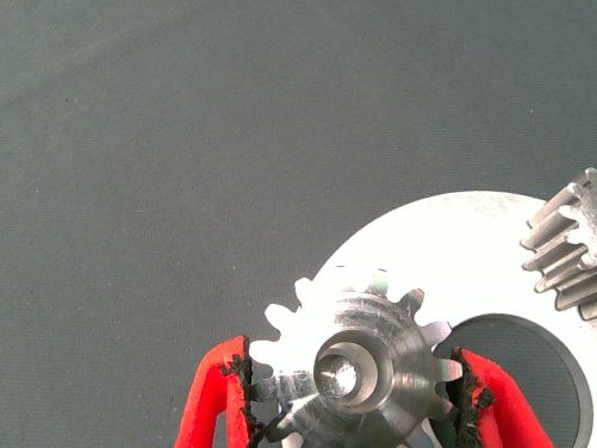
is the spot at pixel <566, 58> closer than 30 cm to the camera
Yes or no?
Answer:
Yes
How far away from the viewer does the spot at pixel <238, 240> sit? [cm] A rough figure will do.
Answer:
16 cm
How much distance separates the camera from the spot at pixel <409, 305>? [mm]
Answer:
94 mm
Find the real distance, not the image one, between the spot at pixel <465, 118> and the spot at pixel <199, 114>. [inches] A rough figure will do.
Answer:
4 in
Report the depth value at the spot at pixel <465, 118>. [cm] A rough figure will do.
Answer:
18 cm
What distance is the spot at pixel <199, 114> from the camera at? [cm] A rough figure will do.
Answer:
18 cm
